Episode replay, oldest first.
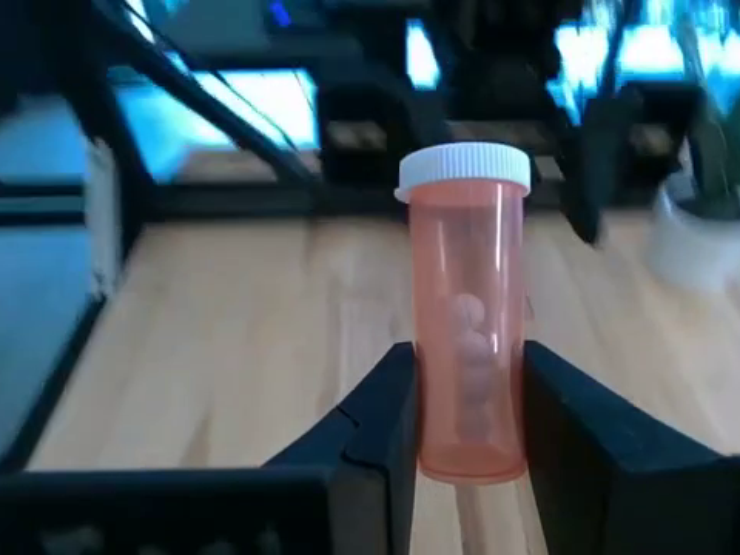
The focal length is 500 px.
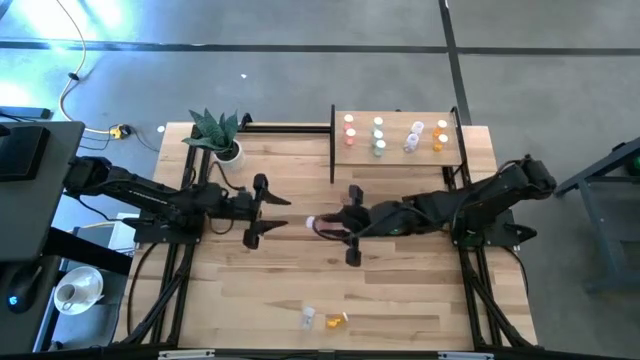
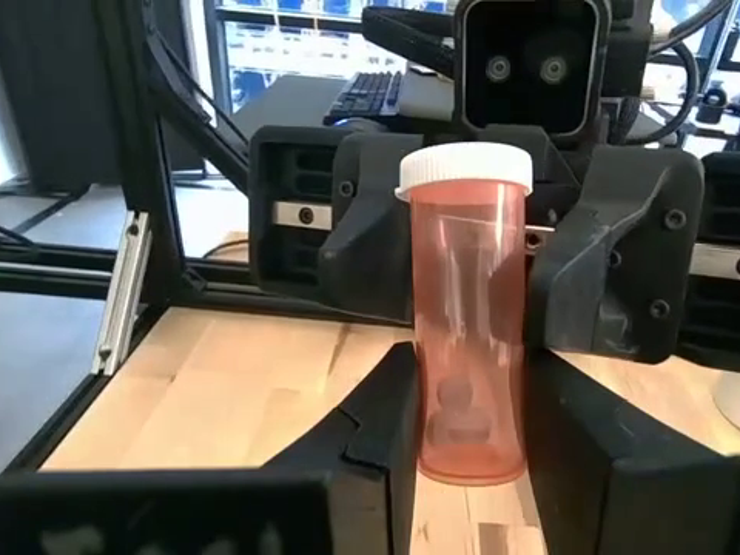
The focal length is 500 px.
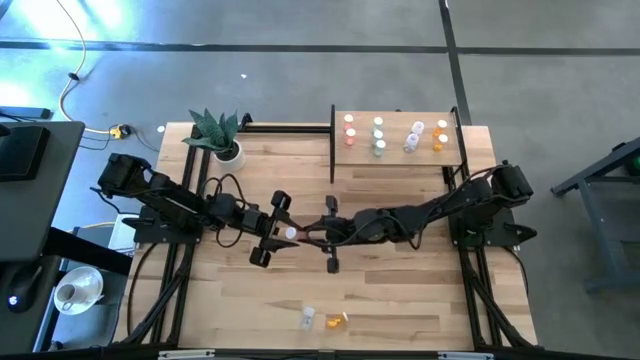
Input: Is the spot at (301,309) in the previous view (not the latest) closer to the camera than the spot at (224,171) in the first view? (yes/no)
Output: Yes
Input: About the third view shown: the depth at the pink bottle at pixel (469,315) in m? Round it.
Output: 0.09
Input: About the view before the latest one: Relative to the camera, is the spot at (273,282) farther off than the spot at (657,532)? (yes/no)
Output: Yes
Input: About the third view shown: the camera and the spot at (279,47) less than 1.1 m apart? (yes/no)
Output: No
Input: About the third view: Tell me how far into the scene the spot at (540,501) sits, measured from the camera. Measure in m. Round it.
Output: 0.08
